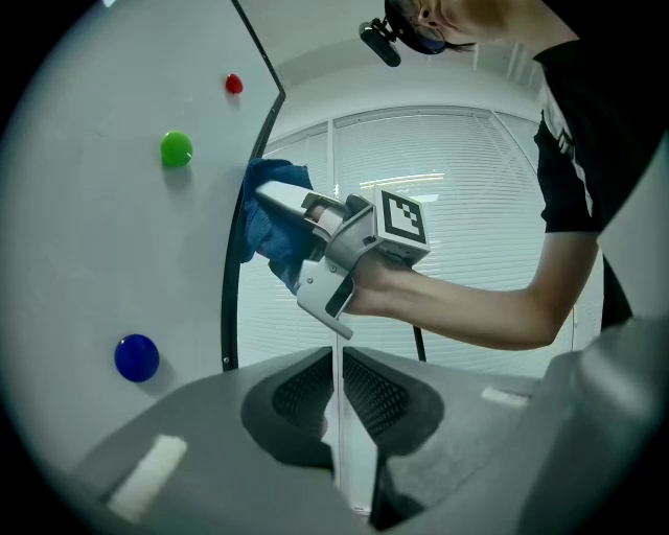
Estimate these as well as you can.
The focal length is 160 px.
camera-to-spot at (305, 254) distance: 6.2in
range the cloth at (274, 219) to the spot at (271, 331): 24.9in
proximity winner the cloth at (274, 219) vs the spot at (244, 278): the cloth at (274, 219)
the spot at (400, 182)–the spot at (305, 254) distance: 25.1in
